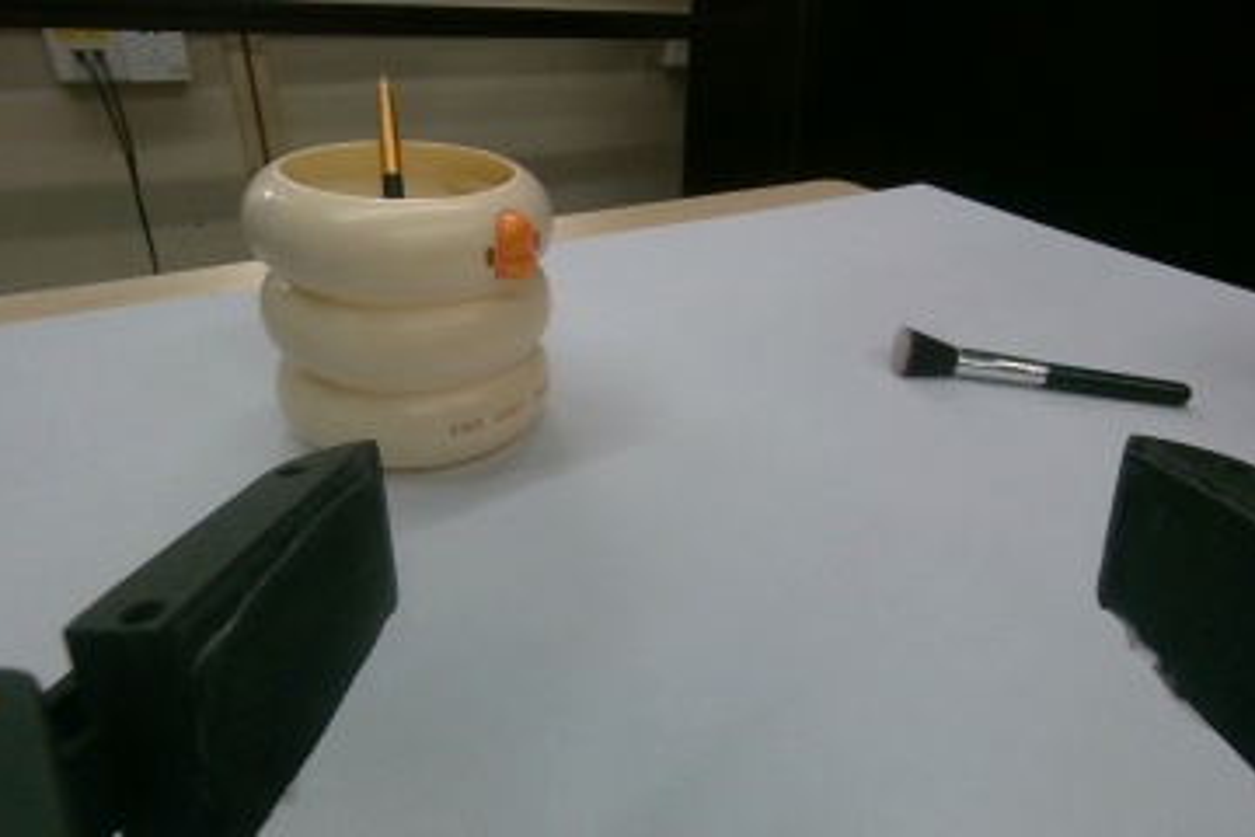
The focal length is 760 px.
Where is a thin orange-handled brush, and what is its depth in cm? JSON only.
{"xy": [392, 137], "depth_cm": 28.7}
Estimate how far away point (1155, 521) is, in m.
0.075
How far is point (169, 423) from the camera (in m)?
0.291
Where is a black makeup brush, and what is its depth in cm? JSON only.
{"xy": [1040, 367], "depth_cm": 37.9}
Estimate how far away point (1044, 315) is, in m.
0.468
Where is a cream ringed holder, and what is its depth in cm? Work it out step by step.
Position in the image: (409, 294)
Opposite edges: (259, 305), (549, 305)
Apparent span = 549 - 259 = 290 px
Physical span: about 9.7 cm
Depth = focal length * physical span / apparent span = 760 * 9.7 / 290 = 25.4 cm
